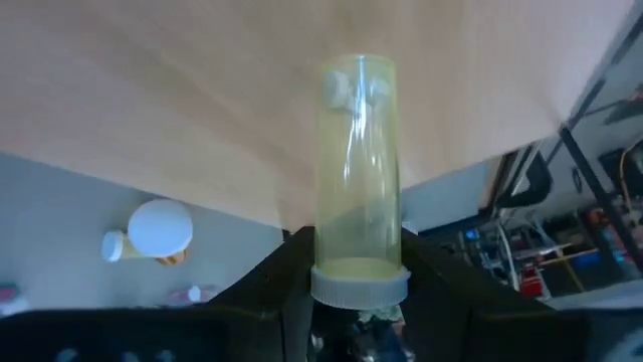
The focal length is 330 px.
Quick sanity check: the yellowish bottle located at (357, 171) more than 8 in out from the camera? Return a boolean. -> false
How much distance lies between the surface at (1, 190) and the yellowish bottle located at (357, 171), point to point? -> 23.1 cm or so.
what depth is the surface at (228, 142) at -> Roughly 12.6 cm.
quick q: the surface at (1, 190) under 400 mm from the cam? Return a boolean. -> true
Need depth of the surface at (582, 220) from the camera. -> Approximately 372.6 cm.
